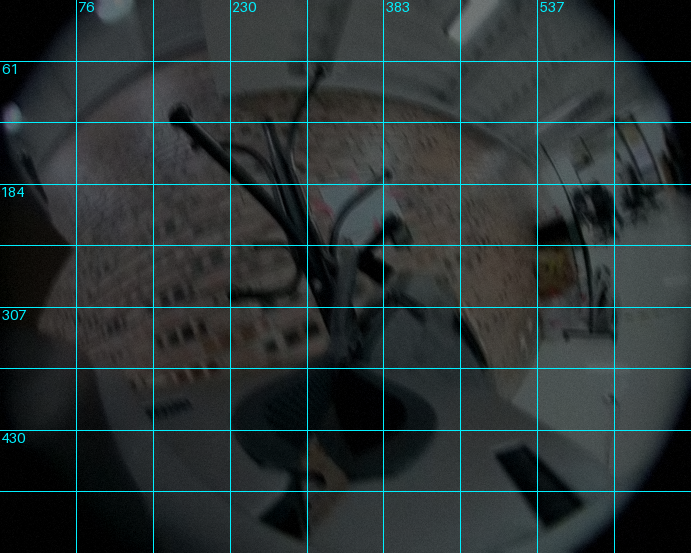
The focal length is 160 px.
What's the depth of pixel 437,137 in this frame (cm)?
82.1
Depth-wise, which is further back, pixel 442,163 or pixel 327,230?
pixel 442,163
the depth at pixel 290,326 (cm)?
45.4
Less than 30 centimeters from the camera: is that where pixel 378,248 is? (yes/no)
No
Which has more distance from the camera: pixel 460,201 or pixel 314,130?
pixel 460,201
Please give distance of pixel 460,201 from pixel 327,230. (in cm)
79.8
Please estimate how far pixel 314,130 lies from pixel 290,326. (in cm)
79.7
